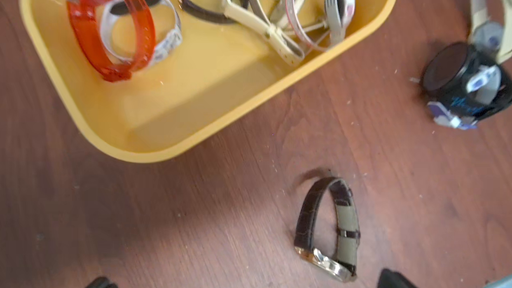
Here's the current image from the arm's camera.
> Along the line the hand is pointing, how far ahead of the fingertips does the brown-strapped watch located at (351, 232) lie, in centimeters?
about 10.0 cm
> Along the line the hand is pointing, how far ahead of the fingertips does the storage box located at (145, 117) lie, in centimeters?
about 15.1 cm
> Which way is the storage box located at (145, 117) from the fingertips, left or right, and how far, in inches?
left by 3.6 in
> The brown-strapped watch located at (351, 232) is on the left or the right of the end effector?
right
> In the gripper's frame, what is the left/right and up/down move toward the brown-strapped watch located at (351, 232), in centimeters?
right by 8.0 cm; down by 8.8 cm
